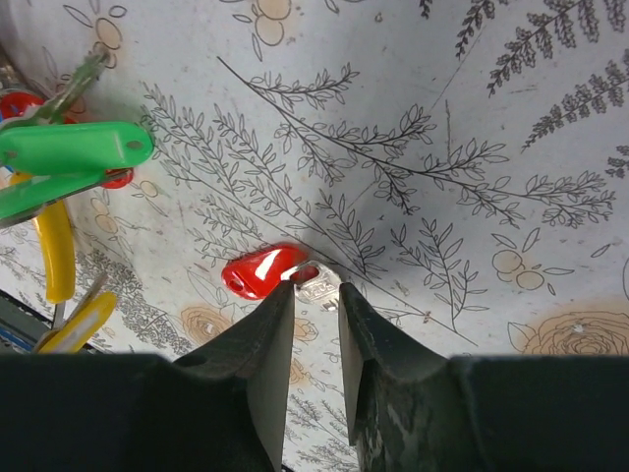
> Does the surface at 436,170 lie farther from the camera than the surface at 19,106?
Nope
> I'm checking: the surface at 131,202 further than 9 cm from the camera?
Yep
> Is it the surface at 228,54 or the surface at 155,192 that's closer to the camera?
I'd say the surface at 228,54.
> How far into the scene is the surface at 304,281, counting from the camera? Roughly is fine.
The surface at 304,281 sits about 15 cm away.
